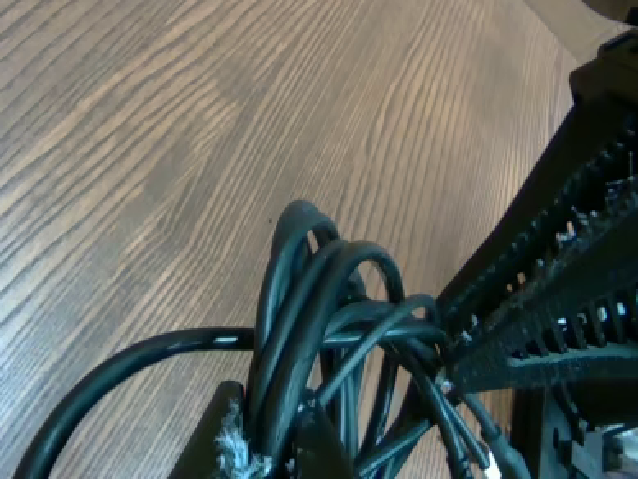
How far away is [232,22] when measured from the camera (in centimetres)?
37.5

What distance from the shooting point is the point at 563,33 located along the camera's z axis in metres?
0.781

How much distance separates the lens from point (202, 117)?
1.077 feet

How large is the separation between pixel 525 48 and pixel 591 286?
65.0cm

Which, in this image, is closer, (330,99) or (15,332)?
(15,332)

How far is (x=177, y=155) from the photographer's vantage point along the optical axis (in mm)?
307

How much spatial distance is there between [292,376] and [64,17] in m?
0.291

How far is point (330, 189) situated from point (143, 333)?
17.3 centimetres

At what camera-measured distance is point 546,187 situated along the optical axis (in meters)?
0.148

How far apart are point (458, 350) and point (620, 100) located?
78 millimetres

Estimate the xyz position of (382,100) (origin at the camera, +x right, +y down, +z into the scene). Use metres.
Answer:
(0.054, -0.118, 0.456)

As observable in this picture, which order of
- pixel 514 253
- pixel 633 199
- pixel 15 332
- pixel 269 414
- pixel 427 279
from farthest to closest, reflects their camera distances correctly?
1. pixel 427 279
2. pixel 15 332
3. pixel 514 253
4. pixel 633 199
5. pixel 269 414

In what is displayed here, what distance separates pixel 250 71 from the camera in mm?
369

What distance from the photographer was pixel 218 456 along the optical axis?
0.067m

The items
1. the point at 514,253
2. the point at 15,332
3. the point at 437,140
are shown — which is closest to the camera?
the point at 514,253

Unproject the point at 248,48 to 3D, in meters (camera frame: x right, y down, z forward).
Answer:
(-0.051, -0.137, 0.376)

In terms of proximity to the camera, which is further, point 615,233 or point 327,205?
point 327,205

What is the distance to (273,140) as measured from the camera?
35.9cm

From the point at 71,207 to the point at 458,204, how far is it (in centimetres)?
32.6

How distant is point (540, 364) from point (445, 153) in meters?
0.364

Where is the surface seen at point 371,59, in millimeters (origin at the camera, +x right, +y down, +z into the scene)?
(45, -158, 468)

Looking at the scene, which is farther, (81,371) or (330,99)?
(330,99)

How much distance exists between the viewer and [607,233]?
127 mm
